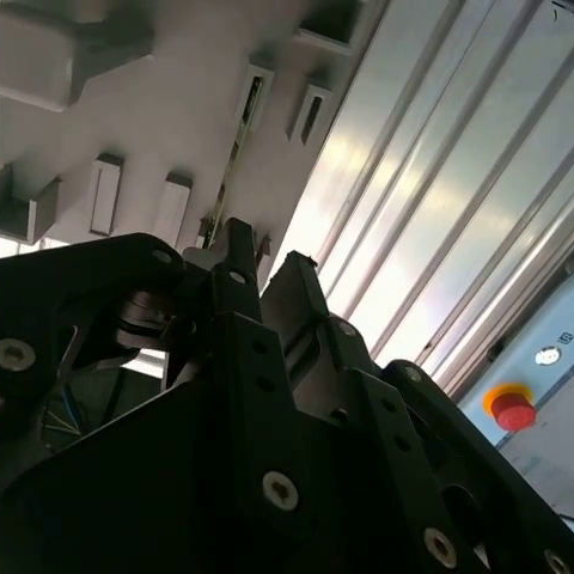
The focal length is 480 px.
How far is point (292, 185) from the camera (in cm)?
31.8
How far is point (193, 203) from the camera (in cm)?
32.6
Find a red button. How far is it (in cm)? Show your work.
Pixel: (514, 413)
Opposite edges: (507, 394), (519, 430)
Size in the image = sqrt((519 - 507)**2 + (430 - 394)**2) = 38 px
Physical size ~ 2.9 cm
Distance from the camera = focal length * physical size / size in the image = 480 * 2.9 / 38 = 36.6 cm
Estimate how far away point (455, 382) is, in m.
0.411
